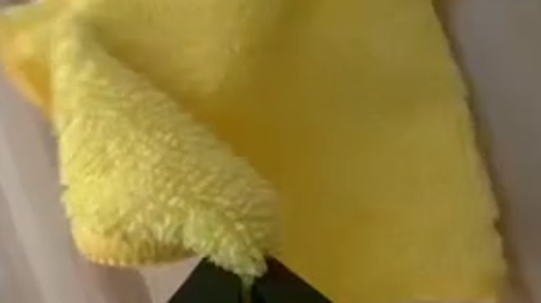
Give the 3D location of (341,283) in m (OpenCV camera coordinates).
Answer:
(0.016, 0.032, 0.163)

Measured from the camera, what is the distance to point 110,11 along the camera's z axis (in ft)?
0.53

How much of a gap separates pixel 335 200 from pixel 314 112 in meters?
0.02

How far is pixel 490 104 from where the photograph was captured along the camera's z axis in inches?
7.36

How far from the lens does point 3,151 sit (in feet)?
0.83

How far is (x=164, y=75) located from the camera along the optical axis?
0.513 ft

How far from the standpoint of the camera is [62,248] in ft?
0.78

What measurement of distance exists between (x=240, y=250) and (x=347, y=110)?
0.08 meters

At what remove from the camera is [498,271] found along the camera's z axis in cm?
17.5

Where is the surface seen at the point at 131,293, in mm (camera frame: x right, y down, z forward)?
(-48, 49, 224)

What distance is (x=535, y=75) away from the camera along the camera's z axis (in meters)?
0.18

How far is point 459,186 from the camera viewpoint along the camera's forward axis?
178mm

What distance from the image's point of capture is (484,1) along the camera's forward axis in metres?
0.19

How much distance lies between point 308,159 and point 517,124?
0.06 metres

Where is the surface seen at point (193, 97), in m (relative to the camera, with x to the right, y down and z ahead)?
(-0.019, -0.012, 0.156)
